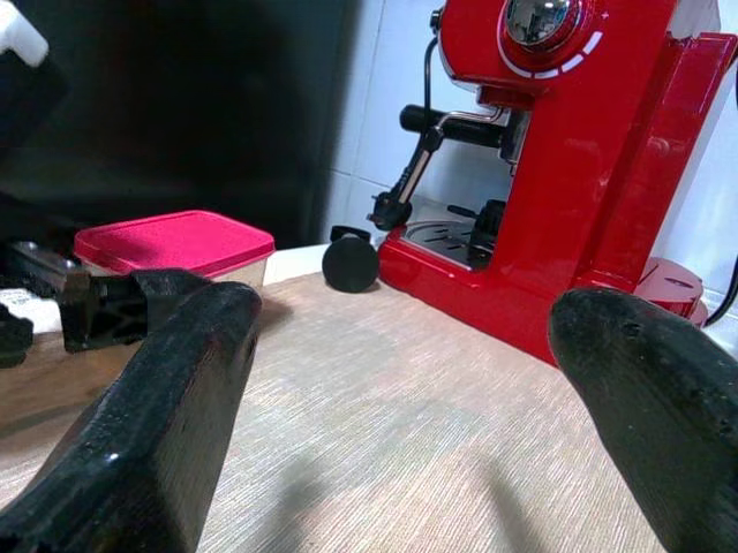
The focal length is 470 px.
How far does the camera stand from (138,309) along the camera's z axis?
17.6 cm

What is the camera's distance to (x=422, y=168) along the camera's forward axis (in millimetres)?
431

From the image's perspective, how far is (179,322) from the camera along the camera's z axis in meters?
0.077

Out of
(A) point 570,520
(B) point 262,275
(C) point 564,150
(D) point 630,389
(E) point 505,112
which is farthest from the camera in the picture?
(E) point 505,112

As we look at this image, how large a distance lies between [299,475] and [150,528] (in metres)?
0.155

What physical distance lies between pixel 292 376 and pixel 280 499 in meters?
0.089

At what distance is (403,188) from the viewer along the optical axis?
0.441m

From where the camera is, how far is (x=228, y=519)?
6.94 inches

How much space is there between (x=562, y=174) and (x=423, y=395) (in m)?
0.185

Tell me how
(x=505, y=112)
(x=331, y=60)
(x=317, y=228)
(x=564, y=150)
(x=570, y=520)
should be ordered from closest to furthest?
(x=570, y=520) < (x=564, y=150) < (x=505, y=112) < (x=331, y=60) < (x=317, y=228)

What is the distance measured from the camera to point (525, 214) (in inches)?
13.72

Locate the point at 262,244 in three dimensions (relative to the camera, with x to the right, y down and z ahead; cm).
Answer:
(-6.2, -1.5, 27.3)

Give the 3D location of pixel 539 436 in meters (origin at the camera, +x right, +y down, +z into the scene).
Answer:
(0.095, 0.092, 0.258)

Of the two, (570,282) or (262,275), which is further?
(570,282)

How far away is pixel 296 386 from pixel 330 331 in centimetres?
7.5

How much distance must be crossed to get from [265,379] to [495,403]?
5.41 inches

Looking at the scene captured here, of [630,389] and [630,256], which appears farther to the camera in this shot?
[630,256]

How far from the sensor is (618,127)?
30.5 cm

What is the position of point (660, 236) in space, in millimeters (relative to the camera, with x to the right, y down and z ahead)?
(227, -27, 361)

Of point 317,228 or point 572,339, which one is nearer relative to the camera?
point 572,339

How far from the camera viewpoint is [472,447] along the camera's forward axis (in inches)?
9.37

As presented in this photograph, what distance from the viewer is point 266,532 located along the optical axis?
0.173m

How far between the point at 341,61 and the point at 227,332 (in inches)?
27.36
